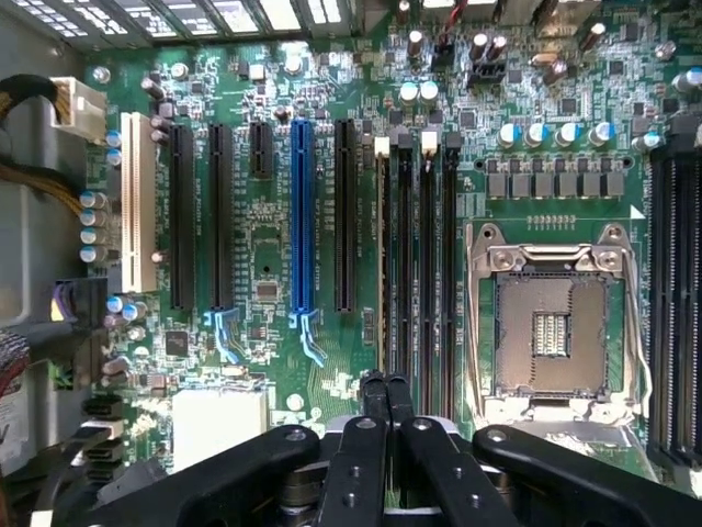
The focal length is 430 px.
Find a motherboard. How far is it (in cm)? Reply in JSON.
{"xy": [412, 198], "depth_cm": 20.5}
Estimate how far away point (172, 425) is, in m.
0.22
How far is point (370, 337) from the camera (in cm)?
20.9
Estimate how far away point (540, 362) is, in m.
0.20
